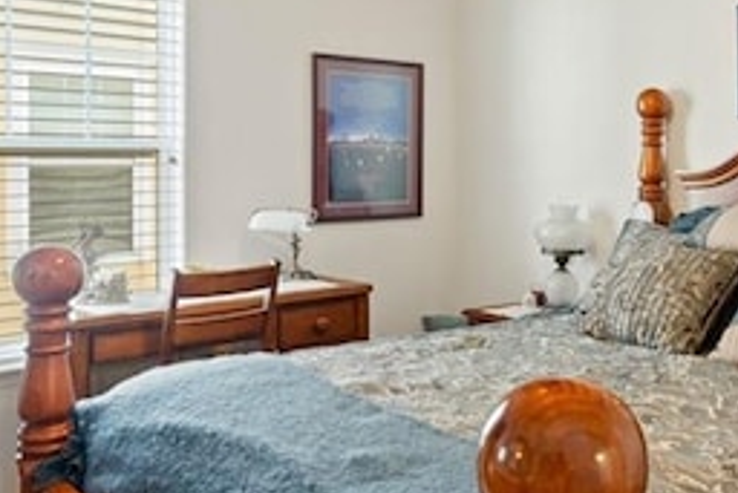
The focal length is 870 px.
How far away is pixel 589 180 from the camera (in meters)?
3.73

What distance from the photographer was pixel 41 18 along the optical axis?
3.40 meters

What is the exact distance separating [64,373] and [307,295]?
56.6 inches

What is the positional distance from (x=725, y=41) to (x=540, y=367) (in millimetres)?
1667

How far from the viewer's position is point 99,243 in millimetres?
3561

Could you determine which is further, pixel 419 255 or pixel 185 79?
pixel 419 255

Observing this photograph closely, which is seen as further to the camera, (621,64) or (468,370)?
(621,64)

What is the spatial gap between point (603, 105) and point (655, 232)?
1.06m

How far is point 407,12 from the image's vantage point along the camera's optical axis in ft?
13.9

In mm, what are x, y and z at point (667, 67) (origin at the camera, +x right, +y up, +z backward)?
(1214, 725, -3339)

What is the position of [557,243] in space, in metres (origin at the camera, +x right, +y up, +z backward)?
(0.81, 0.01, -3.61)

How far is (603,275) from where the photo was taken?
8.86ft

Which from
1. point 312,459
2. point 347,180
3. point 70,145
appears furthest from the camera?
point 347,180

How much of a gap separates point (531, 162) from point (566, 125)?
282 millimetres

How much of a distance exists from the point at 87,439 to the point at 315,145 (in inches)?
84.1

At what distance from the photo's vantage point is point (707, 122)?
3194 millimetres

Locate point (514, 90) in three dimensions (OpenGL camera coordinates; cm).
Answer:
(71, 75, -409)

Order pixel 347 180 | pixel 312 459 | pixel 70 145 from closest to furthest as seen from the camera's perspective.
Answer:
pixel 312 459 → pixel 70 145 → pixel 347 180

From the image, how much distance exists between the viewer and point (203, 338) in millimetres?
3232

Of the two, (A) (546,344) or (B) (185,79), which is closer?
(A) (546,344)

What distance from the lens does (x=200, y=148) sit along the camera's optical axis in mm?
3729

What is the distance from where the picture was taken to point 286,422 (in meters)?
1.76

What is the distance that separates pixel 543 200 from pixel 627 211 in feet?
1.68
